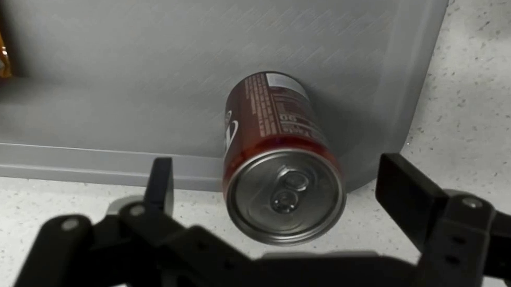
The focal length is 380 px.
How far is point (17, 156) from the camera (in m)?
0.289
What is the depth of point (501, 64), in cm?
24.5
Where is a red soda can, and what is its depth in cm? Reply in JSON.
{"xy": [284, 158], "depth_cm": 16.6}
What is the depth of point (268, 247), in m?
0.326
